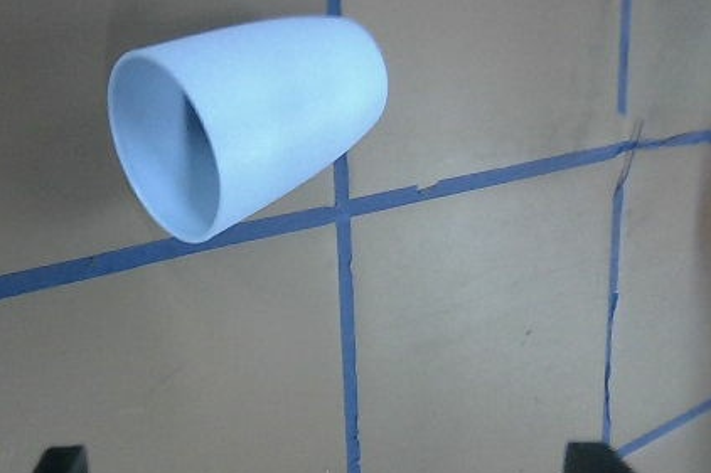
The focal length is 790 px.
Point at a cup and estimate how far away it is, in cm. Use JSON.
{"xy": [229, 115], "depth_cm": 29.0}
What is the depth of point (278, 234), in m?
0.400
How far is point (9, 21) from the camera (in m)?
0.311
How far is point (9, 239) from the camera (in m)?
0.327
